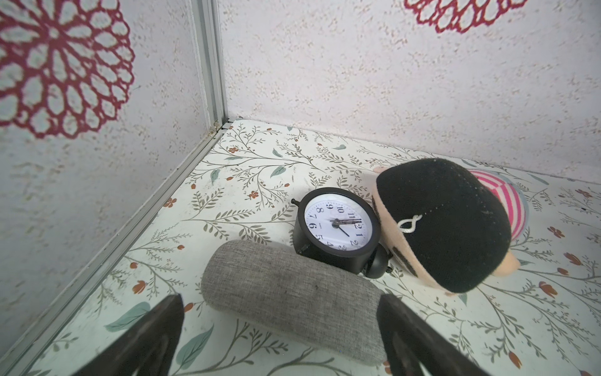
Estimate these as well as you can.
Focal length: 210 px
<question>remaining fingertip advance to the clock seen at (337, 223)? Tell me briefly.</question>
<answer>Still 11.7 cm.</answer>
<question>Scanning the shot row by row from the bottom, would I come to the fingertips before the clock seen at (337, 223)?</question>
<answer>Yes.</answer>
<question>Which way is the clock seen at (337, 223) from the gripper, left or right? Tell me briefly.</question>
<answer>Going by the photo, right.</answer>
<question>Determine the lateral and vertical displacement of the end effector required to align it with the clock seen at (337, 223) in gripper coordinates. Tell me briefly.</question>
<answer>Shift 5.4 cm to the right and 4.4 cm down.</answer>
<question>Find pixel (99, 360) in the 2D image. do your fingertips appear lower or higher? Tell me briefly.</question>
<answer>In the 2D image, the fingertips appear higher than pixel (99, 360).</answer>
